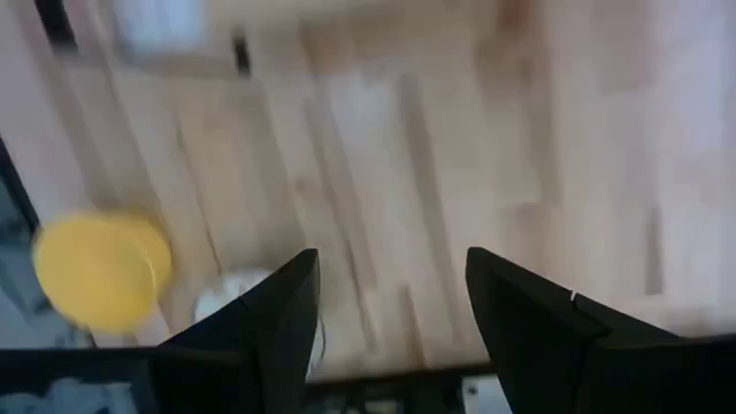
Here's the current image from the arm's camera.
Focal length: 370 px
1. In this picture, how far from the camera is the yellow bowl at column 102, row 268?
0.369 meters
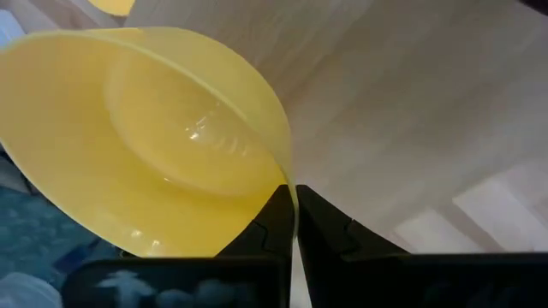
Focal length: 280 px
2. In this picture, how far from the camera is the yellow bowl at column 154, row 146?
0.149 meters
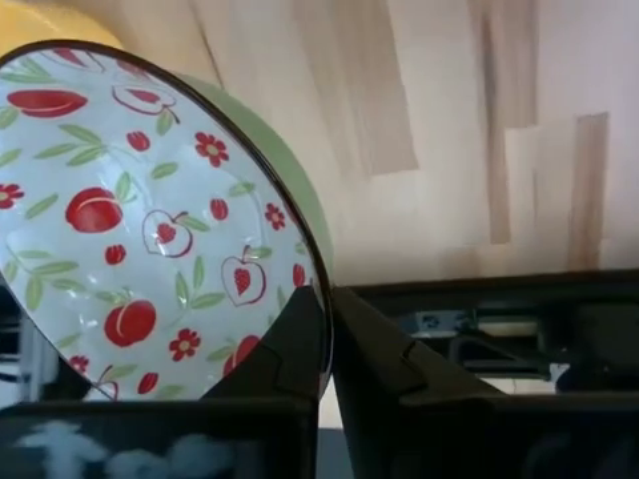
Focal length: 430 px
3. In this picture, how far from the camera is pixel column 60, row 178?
0.129 meters
